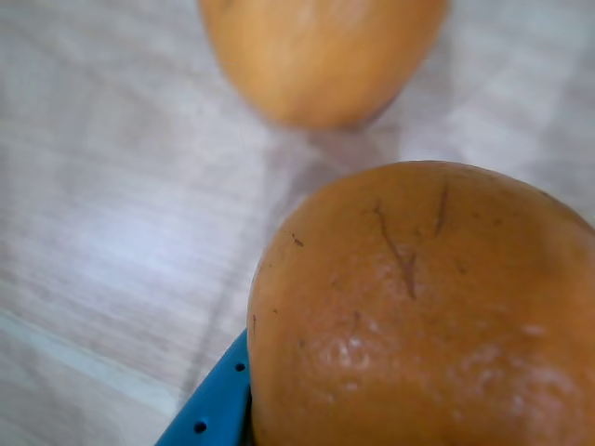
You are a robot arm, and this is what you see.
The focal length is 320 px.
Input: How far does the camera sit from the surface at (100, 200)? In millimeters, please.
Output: 161mm.
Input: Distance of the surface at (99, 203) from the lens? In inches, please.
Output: 6.3in.
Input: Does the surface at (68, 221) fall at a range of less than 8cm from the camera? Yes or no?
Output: No.
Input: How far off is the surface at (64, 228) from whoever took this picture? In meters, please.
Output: 0.166m.
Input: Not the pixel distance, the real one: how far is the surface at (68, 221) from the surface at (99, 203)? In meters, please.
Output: 0.021m.
